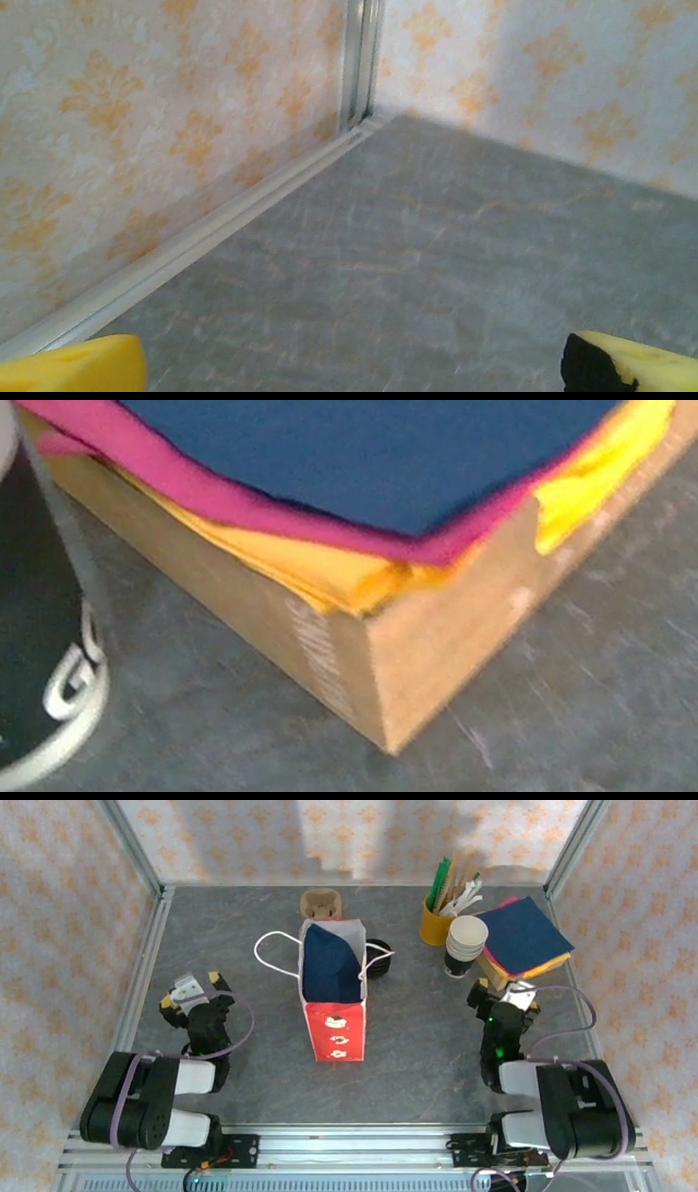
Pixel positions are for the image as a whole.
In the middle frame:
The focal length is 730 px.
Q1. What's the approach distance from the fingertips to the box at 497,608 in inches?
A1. About 4.0 inches

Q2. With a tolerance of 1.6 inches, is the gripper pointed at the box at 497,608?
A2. No

